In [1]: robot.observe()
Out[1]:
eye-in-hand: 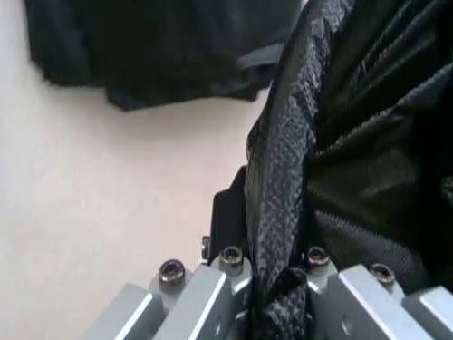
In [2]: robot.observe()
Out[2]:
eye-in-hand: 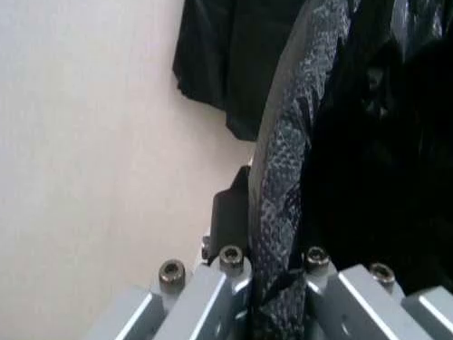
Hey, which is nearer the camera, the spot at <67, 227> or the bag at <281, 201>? the bag at <281, 201>
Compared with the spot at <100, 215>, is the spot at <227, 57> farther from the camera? no
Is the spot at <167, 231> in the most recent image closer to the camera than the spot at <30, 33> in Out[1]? no
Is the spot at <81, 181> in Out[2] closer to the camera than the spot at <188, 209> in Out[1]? yes
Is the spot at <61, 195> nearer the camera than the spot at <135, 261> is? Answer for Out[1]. yes
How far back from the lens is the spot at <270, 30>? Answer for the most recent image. 34.0 cm
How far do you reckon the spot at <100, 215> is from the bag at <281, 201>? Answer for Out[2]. 38.1 cm
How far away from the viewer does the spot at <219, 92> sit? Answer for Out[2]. 37.0 cm
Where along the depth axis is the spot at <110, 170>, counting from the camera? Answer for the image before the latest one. 41.4 cm
